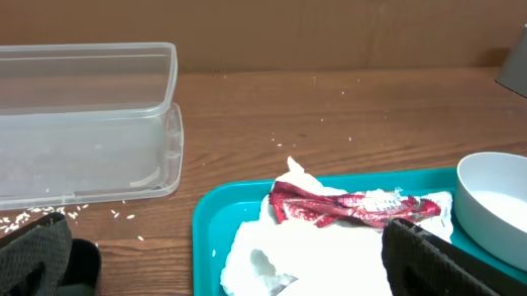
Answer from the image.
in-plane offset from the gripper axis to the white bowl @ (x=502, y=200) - Right 275 millimetres; down 148 millimetres
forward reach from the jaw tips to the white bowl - 185 millimetres
